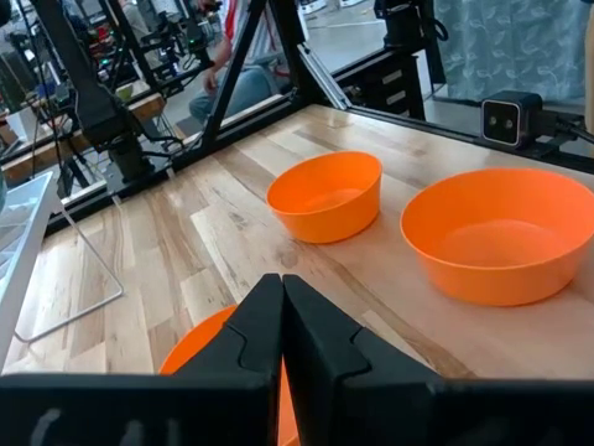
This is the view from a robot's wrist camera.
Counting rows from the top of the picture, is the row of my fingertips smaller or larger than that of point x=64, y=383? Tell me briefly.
The row number is smaller for the fingertips.
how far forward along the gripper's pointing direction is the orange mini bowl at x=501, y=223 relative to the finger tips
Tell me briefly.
Close to 212mm.
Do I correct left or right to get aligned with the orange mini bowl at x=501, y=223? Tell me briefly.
Hmm, right.
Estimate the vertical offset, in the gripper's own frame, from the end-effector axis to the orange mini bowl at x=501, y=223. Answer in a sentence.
Shift 54mm down.
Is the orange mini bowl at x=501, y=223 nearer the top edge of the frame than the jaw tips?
Yes.
